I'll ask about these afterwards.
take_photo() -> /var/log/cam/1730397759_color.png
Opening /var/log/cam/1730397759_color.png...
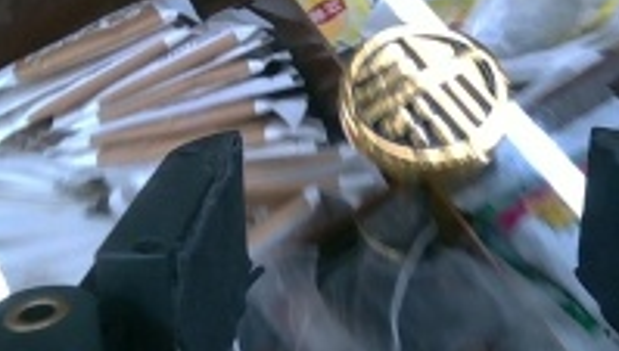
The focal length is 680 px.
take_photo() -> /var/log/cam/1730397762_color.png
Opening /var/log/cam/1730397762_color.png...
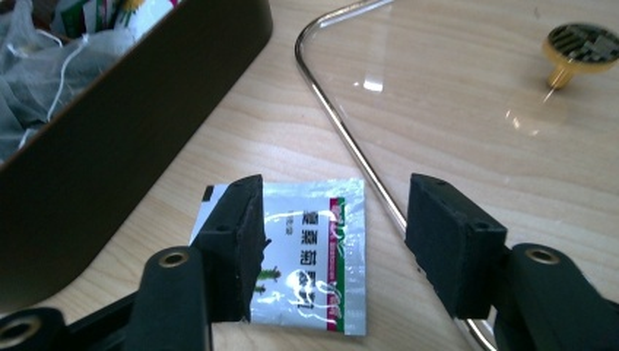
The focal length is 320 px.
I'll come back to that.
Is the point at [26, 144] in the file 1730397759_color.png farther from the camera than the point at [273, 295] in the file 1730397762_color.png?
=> yes
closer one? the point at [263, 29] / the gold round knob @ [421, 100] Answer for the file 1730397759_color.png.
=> the gold round knob @ [421, 100]
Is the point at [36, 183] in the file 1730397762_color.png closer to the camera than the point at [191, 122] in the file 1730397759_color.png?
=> yes
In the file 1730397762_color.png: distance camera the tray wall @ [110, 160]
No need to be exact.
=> 14 cm
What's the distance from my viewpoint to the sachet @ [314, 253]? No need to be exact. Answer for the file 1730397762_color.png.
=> 14 cm
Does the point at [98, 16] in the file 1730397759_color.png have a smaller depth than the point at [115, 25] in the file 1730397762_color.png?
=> no
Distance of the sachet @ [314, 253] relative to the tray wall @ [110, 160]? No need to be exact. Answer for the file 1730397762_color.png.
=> 10 cm
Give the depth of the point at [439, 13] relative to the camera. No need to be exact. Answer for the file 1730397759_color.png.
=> 18 cm
